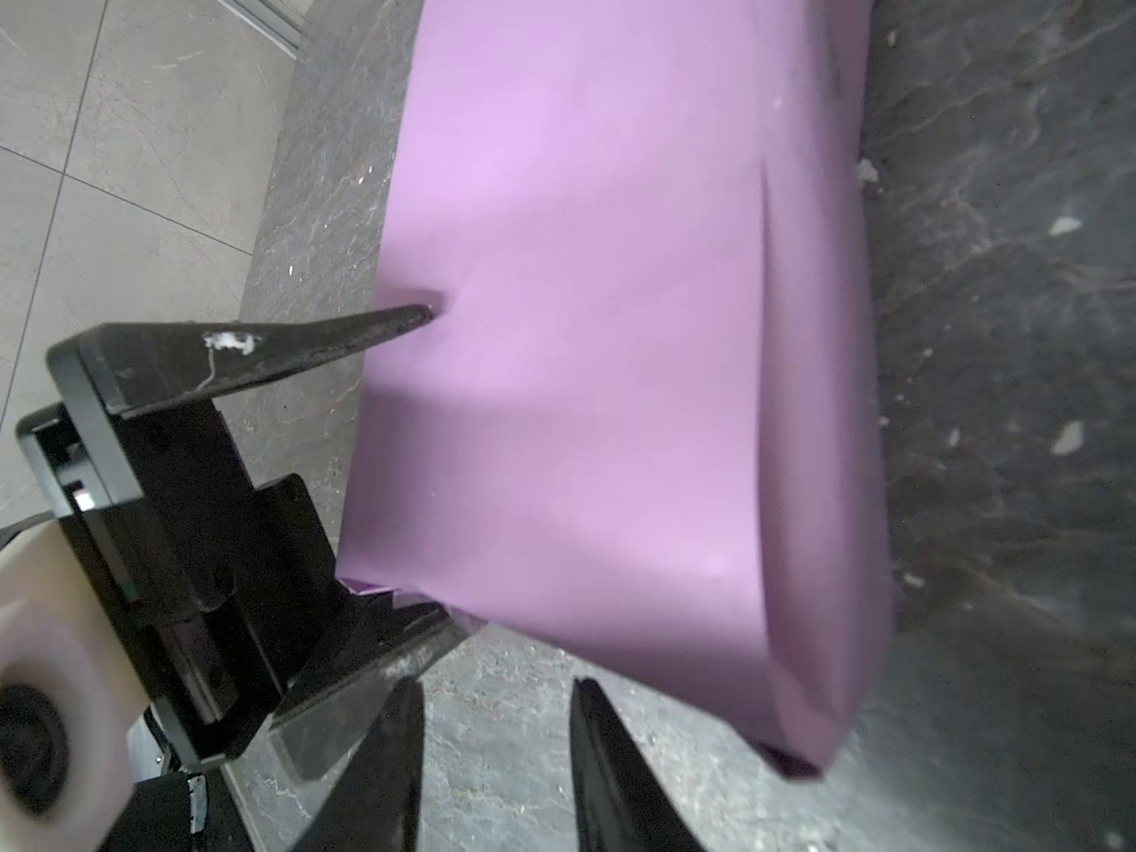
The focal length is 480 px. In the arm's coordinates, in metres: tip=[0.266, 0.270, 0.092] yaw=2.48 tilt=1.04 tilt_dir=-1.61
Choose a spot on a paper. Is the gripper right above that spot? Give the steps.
Paper: at (615, 481)
Going straight down, the gripper lands at: (674, 657)
Offset right in the picture ≈ 0.031 m (measured parallel to the ground, though from here the point appears left of the landing spot)
Offset up in the picture ≈ 0.037 m
Picture right, in the arm's axes = (cos(yaw), sin(yaw)) = (cos(2.48), sin(2.48)) = (-0.789, 0.614)
Picture up, in the arm's axes = (-sin(yaw), cos(yaw)) = (-0.614, -0.789)
Move = offset right × picture right + offset up × picture up = 0.031 × (-0.789, 0.614) + 0.037 × (-0.614, -0.789) = (-0.047, -0.010) m
New position = tip + move = (0.266, 0.270) + (-0.047, -0.010) = (0.219, 0.260) m
Distance to move = √((-0.047)² + (-0.010)²) = 0.048 m
Lined up (within 0.02 m)? 0.048 ≥ 0.02, so no
